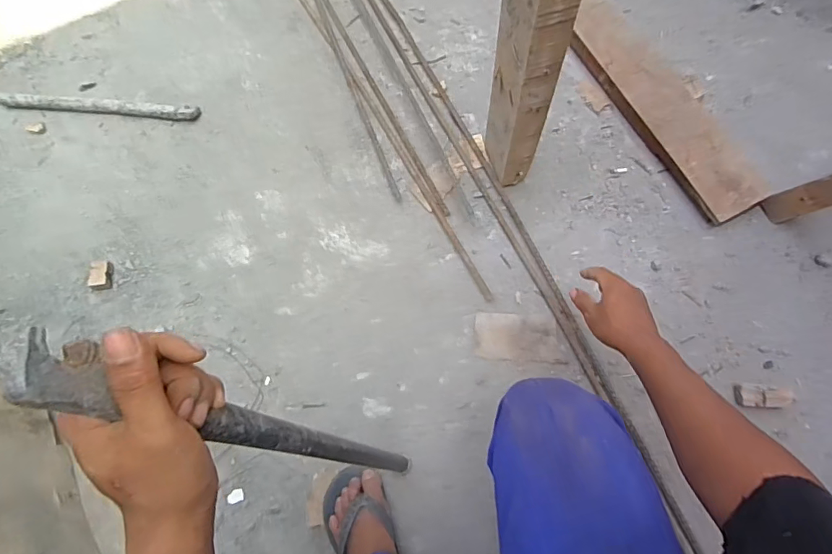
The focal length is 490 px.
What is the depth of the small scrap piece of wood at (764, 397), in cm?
80.9
